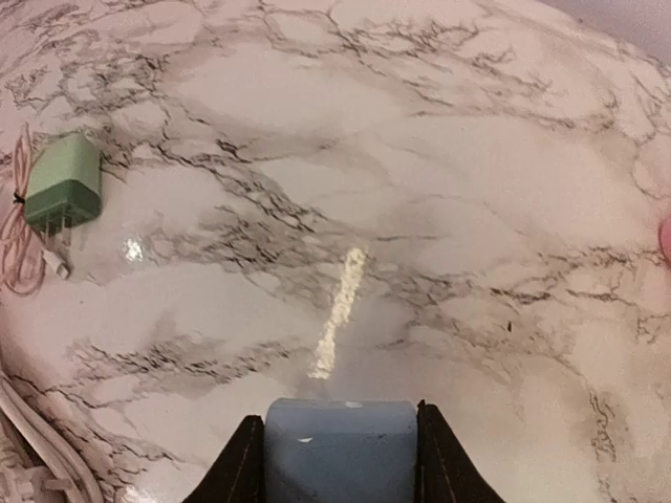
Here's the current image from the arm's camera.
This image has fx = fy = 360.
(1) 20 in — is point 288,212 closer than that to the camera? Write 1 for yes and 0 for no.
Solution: 1
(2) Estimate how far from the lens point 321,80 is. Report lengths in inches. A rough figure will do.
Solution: Maybe 7 in.
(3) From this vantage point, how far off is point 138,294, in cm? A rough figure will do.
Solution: Around 16 cm.
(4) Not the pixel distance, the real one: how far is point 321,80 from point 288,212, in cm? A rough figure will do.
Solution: Around 8 cm, point to point.
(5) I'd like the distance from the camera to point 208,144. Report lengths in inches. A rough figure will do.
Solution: 7 in.
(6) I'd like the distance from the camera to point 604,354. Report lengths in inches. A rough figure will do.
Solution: 5 in, roughly.
